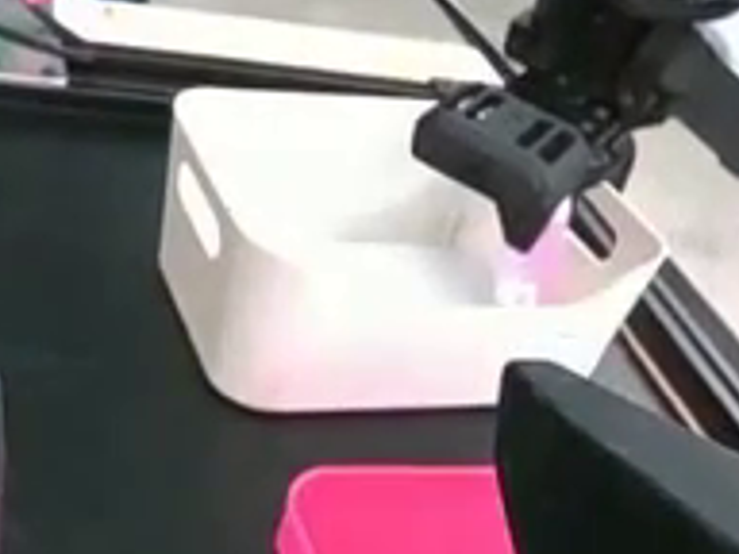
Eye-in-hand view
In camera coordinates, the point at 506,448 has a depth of 11 centimeters.
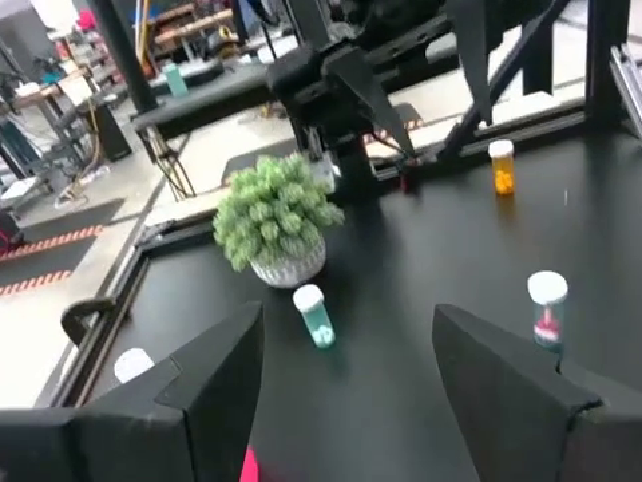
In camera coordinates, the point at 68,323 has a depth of 60 centimeters.
